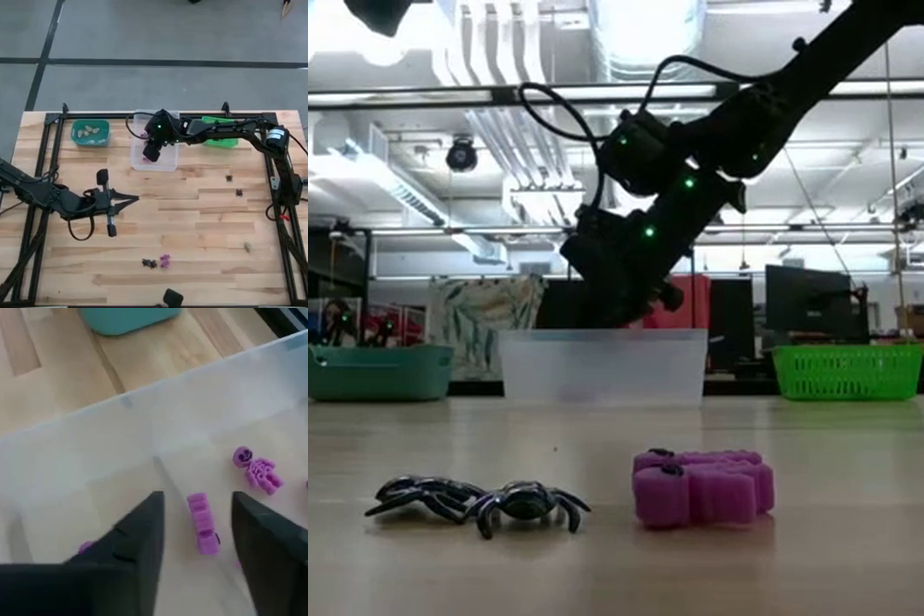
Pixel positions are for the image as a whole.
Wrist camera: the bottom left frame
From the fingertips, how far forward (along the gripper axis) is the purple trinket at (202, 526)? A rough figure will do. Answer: Looks like 0.04 m.
